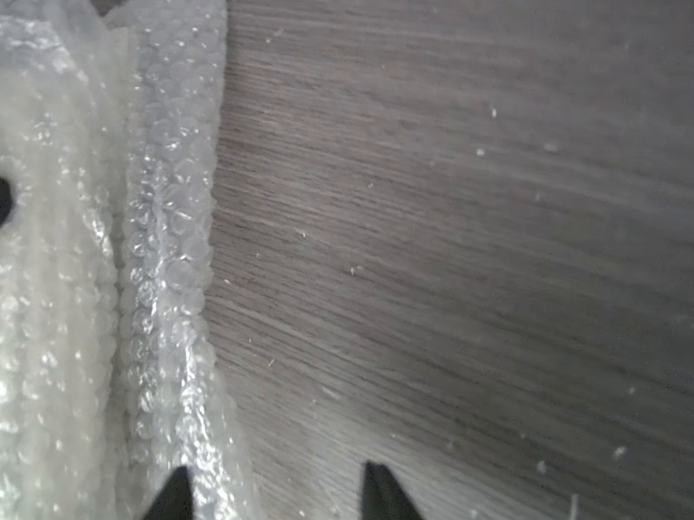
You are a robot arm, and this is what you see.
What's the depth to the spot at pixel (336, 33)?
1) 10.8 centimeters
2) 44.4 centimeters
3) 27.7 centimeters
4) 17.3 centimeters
4

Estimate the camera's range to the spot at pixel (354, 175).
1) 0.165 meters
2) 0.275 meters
1

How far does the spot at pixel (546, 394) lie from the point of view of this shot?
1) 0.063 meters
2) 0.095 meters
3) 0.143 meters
3

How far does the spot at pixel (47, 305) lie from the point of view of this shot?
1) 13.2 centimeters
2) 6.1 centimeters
1

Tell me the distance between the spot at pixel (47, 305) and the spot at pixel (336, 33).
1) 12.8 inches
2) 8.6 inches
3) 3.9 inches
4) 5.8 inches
4

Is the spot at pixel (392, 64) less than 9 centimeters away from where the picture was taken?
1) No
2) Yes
1

